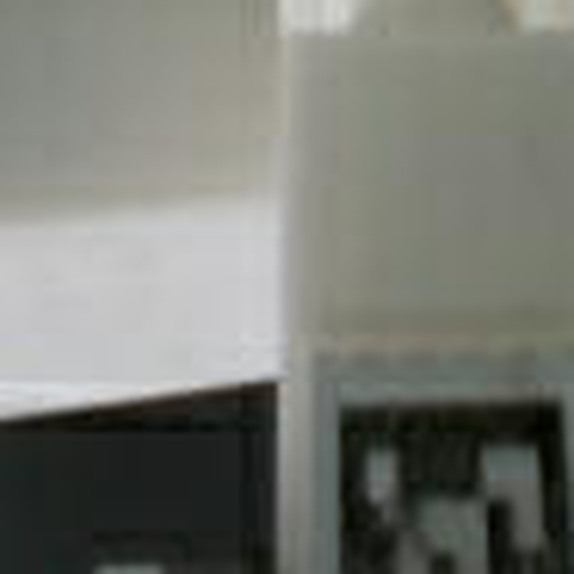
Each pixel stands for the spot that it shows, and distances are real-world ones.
Measure how far the spot at pixel x=9, y=385 and the spot at pixel x=330, y=410 are from each other. Roughly is fine.
Answer: 8 centimeters.
What distance separates the spot at pixel x=570, y=138 from the spot at pixel x=317, y=564? Roughly is fine.
Answer: 3 centimeters.
the spot at pixel x=330, y=410 vs the spot at pixel x=188, y=441, which is further away
Answer: The spot at pixel x=188, y=441.
